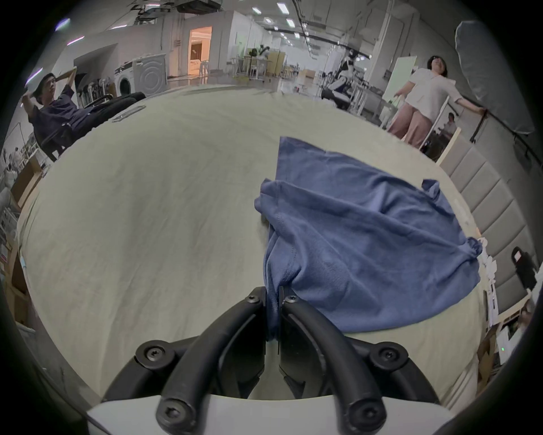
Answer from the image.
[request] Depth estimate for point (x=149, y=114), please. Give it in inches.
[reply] It's roughly 14.0in from the lens.
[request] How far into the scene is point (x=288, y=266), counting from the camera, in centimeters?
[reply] 13.7cm from the camera.
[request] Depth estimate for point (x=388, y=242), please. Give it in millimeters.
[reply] 176mm.
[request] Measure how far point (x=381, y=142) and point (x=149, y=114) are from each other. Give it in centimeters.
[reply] Roughly 86.6cm.
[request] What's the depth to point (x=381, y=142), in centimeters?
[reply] 50.9cm or so.
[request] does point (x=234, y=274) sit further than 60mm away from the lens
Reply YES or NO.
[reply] YES
